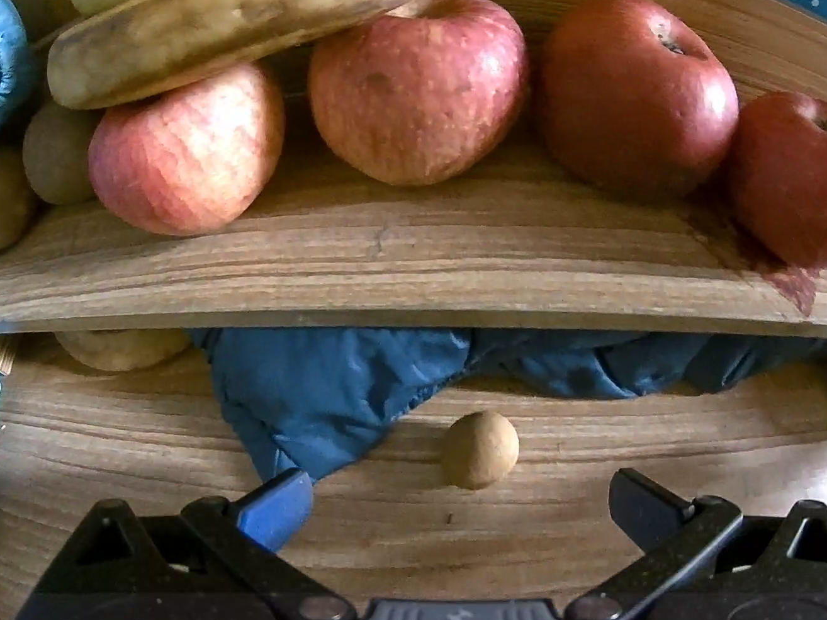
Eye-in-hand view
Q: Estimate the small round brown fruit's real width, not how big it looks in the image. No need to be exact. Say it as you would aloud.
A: Three centimetres
